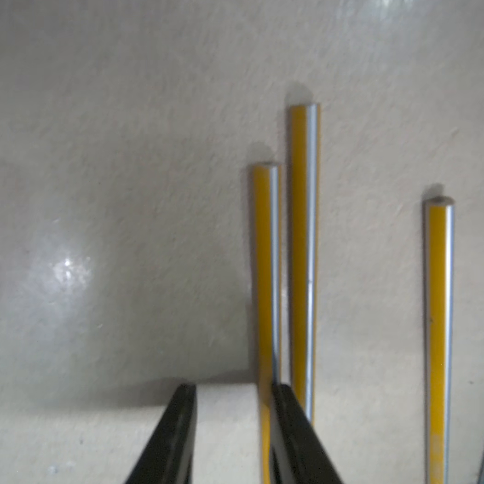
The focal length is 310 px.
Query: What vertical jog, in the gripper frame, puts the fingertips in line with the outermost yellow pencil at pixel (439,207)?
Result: 2.1 inches up.
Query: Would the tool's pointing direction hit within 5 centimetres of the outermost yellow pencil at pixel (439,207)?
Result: No.
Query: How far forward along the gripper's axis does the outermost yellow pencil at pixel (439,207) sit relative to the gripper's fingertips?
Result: 0.8 inches.
